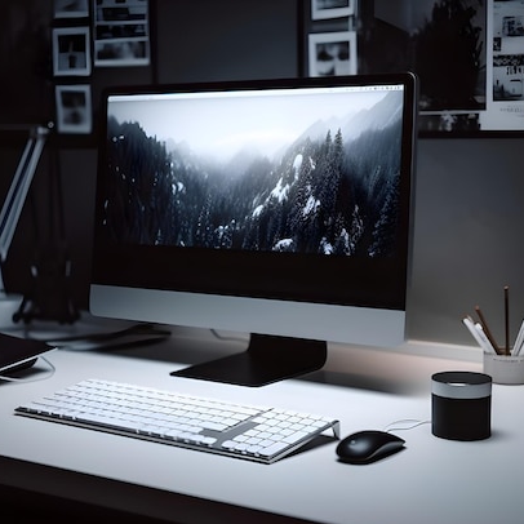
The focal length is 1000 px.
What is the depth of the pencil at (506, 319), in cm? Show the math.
Opposite edges: (506, 286), (506, 354)
Real size across the view: about 11.5 cm
Apparent size = 354 - 286 = 68 px
Distance from the camera = focal length * real size / apparent size = 1000 * 11.5 / 68 = 169.1 cm
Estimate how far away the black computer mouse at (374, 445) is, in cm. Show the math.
Opposite edges: (337, 457), (404, 440)
Real size across the view: about 8.5 cm
Apparent size = sqrt((404 - 337)^2 + (457 - 440)^2) = 69 px
Distance from the camera = focal length * real size / apparent size = 1000 * 8.5 / 69 = 123.2 cm
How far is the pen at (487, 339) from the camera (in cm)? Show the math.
Opposite edges: (476, 322), (496, 354)
Real size across the view: about 6.2 cm
Apparent size = sqrt((496 - 476)^2 + (354 - 322)^2) = 38 px
Distance from the camera = focal length * real size / apparent size = 1000 * 6.2 / 38 = 163.2 cm
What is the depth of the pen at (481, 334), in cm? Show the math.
Opposite edges: (467, 316), (491, 353)
Real size across the view: about 7.3 cm
Apparent size = sqrt((491 - 467)^2 + (353 - 316)^2) = 44 px
Distance from the camera = focal length * real size / apparent size = 1000 * 7.3 / 44 = 165.9 cm
